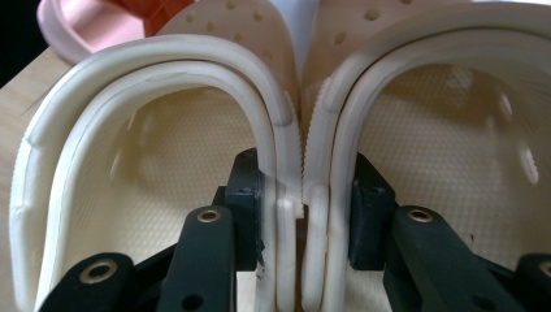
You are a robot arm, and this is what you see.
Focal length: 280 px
(1) Where along the depth axis is the cream shoes near (286, 130), counting from the camera?
Solution: 8.5cm
(2) What is the depth value of pixel (33, 194)?
Solution: 10.6cm
(3) How far off is pixel (109, 285) from the cream shoes near (286, 130)?
Solution: 5.7cm
(4) 7cm — is pixel (65, 200) closer than that to the camera? (yes/no)
Solution: No
